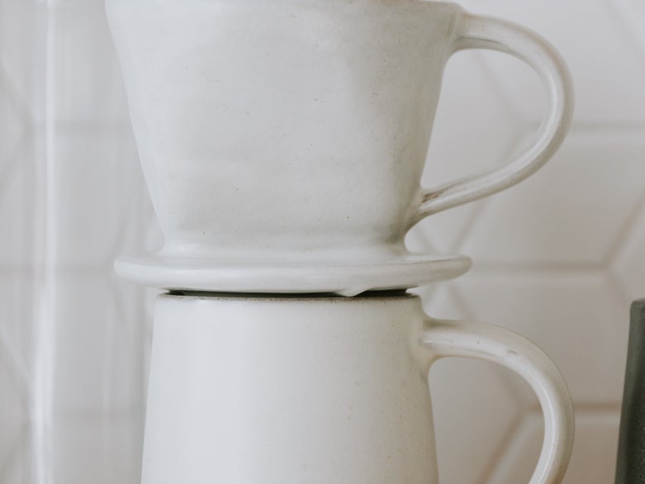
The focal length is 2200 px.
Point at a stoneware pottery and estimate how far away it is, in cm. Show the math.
Location: (303, 133)
Edges: (137, 146), (570, 112)
Size in the image = √((570 - 137)² + (146 - 112)²) = 434 px
True size ≈ 12.2 cm
Depth = focal length · true size / size in the image = 2200 · 12.2 / 434 = 61.8 cm
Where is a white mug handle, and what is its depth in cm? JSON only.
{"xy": [552, 414], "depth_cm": 64.3}
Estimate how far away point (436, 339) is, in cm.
64.0
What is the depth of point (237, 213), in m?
0.619
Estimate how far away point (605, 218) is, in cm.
76.2
